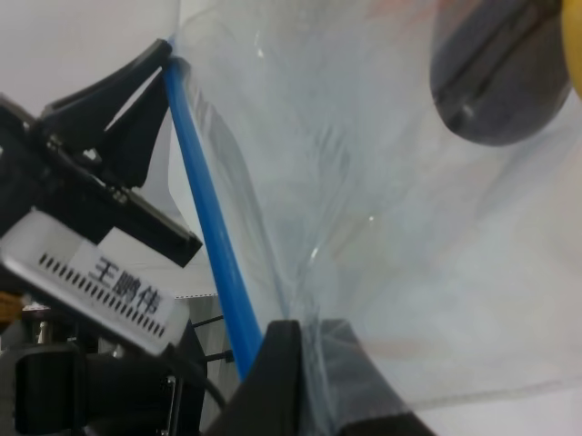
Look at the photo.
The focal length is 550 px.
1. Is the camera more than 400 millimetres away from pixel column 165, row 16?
Yes.
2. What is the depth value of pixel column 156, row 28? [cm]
About 83.1 centimetres.
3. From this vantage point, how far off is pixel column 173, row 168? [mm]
About 869 millimetres.
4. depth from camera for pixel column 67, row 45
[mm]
About 808 millimetres.
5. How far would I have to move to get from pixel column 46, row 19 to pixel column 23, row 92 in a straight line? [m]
About 0.115 metres.
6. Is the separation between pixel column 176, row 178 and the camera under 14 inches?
No.
